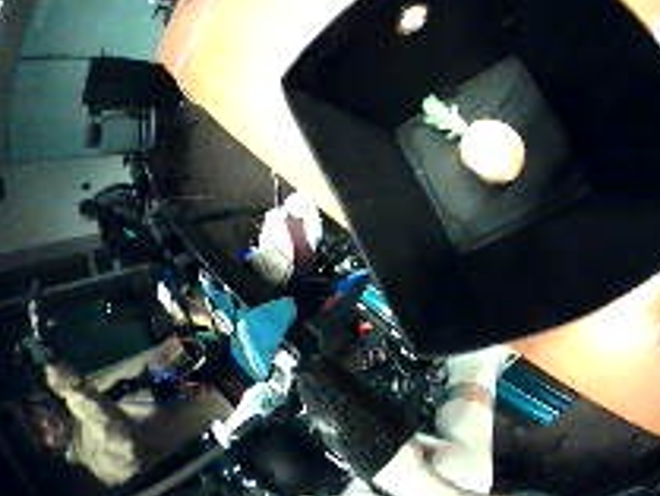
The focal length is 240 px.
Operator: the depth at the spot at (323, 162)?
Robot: roughly 19.3 cm
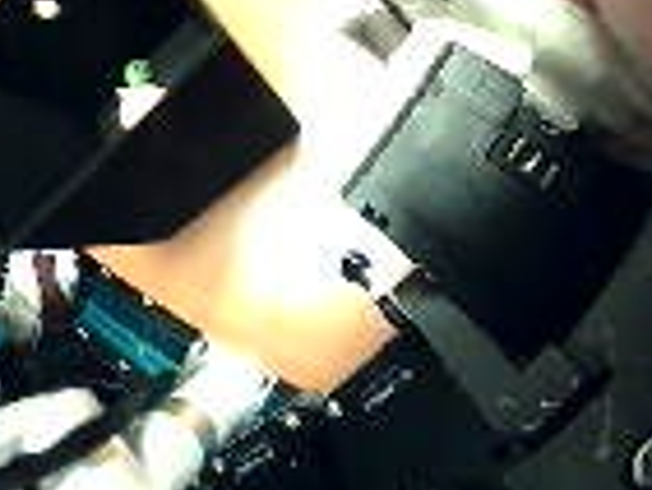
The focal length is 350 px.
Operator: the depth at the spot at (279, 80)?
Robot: roughly 46.2 cm
